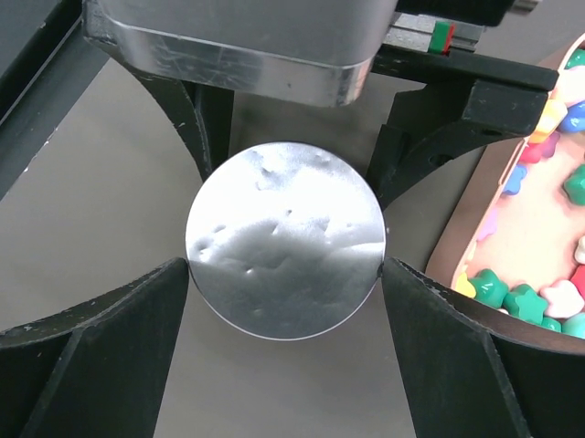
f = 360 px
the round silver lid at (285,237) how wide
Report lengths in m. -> Just about 0.080 m.
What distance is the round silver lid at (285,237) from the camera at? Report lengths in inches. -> Maybe 5.7 in.
